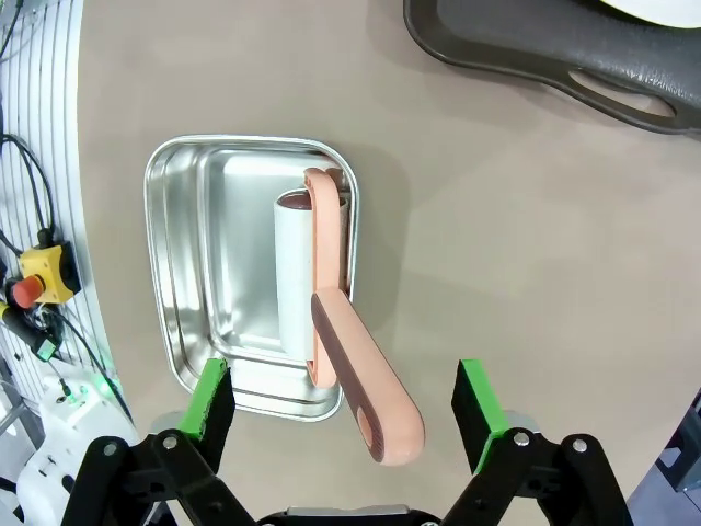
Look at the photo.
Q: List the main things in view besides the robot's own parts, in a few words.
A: Metal tray, lint roller, black tray, emergency-stop button, cables
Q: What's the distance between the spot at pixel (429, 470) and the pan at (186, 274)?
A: Looks like 0.278 meters.
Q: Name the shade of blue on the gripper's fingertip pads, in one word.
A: Green
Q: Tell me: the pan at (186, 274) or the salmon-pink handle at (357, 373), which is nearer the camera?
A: The salmon-pink handle sits closer.
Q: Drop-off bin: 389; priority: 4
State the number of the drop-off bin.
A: The drop-off bin is number 389.
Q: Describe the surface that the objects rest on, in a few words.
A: A plain taupe tabletop
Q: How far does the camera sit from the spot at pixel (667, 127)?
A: Maybe 0.173 meters.
